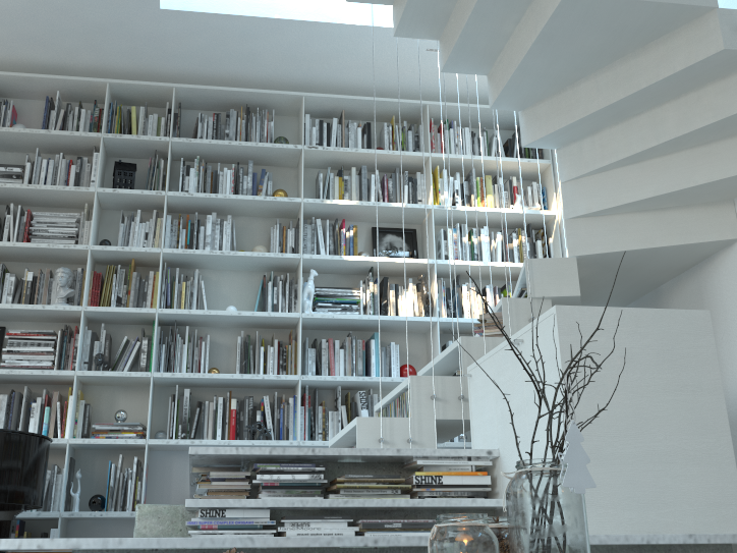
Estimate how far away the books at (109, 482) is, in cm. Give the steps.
Endpoints: (112, 461), (105, 510)
Actual size ≈ 27.3 cm
Size in the image = √((112 - 105)² + (510 - 461)²) = 49 px
Focal length ≈ 900 px
Depth = focal length × actual size / size in the image = 900 × 27.3 / 49 = 501.4 cm
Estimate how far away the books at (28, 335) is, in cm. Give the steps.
Endpoints: (6, 335), (57, 335)
Actual size ≈ 30.1 cm
Size in the image = 57 - 6 = 51 px
Depth = focal length × actual size / size in the image = 900 × 30.1 / 51 = 531.2 cm
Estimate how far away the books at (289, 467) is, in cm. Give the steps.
Endpoints: (252, 468), (324, 467)
Actual size ≈ 26.1 cm
Size in the image = √((324 - 252)² + (468 - 467)²) = 72 px
Depth = focal length × actual size / size in the image = 900 × 26.1 / 72 = 326.2 cm
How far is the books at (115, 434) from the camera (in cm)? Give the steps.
Endpoints: (92, 434), (145, 434)
Actual size ≈ 30.2 cm
Size in the image = 145 - 92 = 53 px
Depth = focal length × actual size / size in the image = 900 × 30.2 / 53 = 512.8 cm
